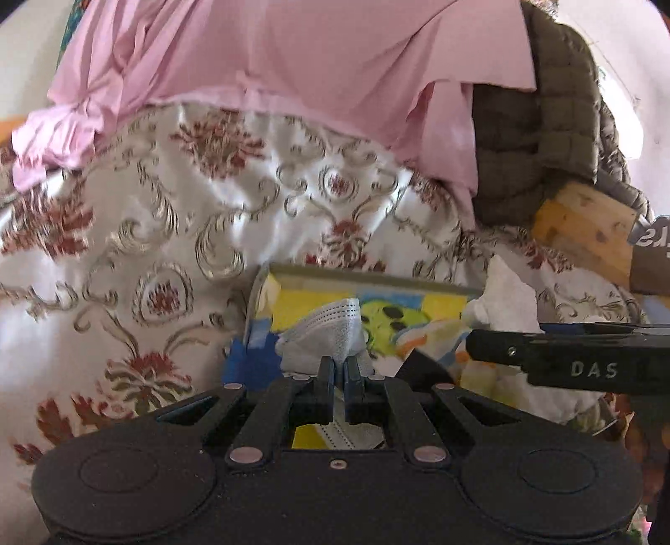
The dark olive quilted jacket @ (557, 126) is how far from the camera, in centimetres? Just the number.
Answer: 47
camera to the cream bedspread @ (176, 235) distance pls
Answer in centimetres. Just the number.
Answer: 31
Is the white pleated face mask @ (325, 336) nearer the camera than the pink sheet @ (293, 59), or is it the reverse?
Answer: white pleated face mask
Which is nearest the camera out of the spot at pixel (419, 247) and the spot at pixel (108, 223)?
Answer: spot at pixel (108, 223)
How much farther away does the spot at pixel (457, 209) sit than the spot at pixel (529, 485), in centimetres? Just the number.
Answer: 54
